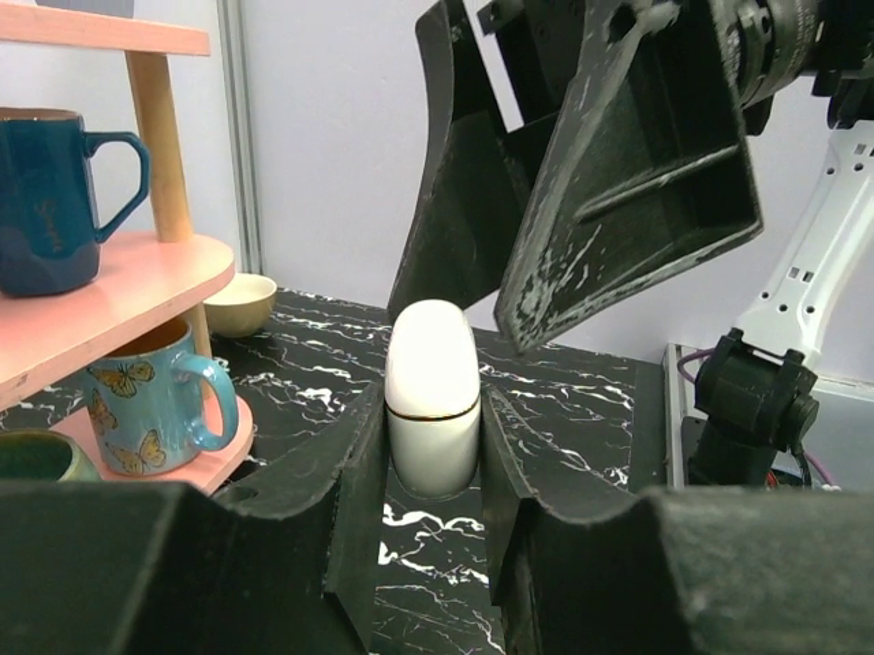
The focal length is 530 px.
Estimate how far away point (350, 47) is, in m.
0.779
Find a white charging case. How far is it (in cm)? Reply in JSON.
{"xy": [432, 367], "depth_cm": 11.9}
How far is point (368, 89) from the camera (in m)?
0.793
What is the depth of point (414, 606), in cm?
37.8
